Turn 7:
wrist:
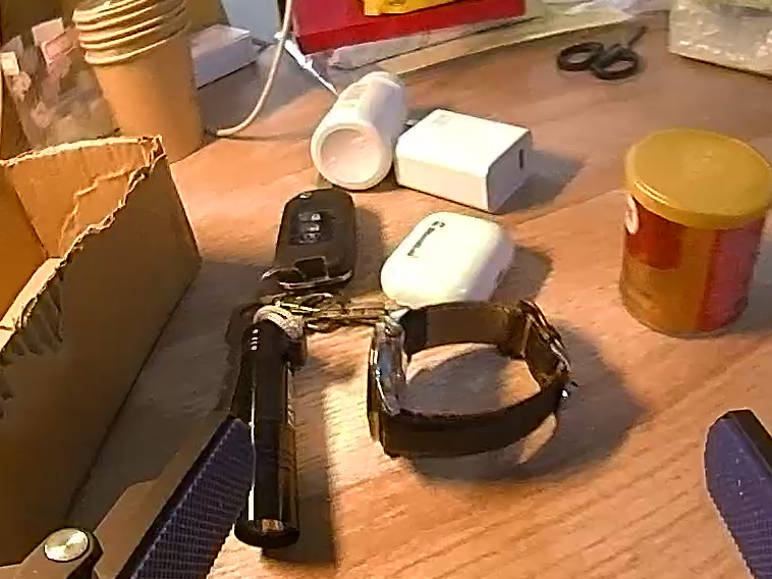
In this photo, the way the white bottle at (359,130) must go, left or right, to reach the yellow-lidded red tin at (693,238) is right.
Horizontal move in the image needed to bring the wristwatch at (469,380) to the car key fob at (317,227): left.
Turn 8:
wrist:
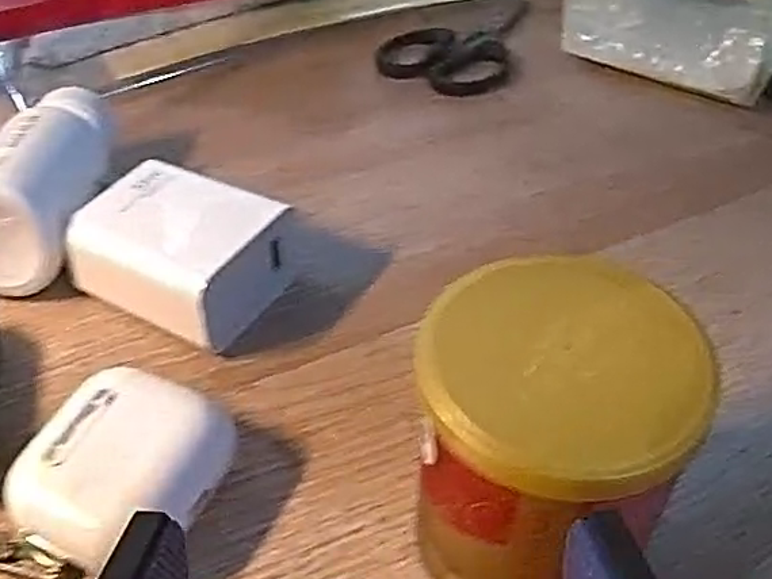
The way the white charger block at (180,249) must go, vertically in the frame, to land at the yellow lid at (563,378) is down.
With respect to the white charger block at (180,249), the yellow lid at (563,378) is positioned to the right in the frame.
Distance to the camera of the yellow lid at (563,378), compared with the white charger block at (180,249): closer.
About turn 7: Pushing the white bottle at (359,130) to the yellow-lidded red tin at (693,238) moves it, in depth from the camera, closer
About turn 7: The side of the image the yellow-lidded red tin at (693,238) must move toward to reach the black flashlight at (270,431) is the left.
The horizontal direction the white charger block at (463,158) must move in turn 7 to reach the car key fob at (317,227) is left.
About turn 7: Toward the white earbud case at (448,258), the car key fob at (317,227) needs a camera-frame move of 6 cm to the right, 1 cm down and 3 cm back.
